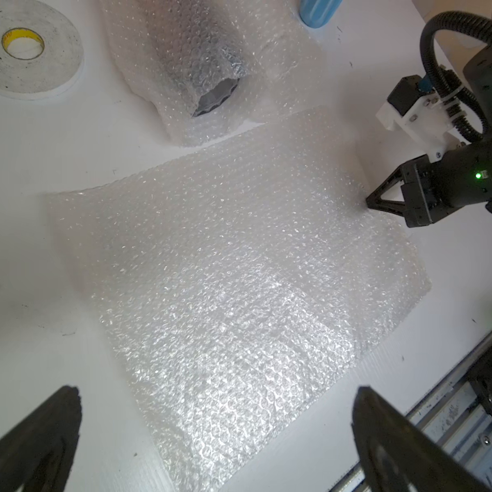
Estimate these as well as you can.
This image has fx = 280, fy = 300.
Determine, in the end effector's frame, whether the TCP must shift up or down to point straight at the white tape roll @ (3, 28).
Up
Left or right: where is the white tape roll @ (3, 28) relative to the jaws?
Left
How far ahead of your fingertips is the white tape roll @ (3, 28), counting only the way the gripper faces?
31.3 centimeters
